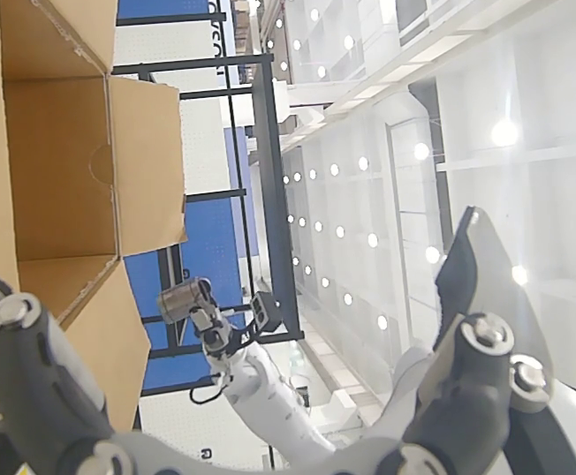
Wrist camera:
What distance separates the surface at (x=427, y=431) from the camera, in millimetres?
Measured from the camera, the surface at (x=427, y=431) is 71 millimetres away.
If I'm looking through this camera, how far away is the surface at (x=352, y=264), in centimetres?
The estimated depth of the surface at (x=352, y=264) from the camera is 647.6 centimetres.
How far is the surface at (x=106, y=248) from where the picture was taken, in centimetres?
The distance from the camera to the surface at (x=106, y=248) is 50.9 centimetres.
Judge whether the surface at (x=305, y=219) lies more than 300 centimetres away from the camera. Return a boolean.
true
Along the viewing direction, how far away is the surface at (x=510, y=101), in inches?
The surface at (x=510, y=101) has a depth from the camera of 169.3 inches.
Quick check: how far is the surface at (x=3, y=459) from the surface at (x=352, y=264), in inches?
In the real scene, the surface at (x=3, y=459) and the surface at (x=352, y=264) are separated by 255.3 inches, point to point.
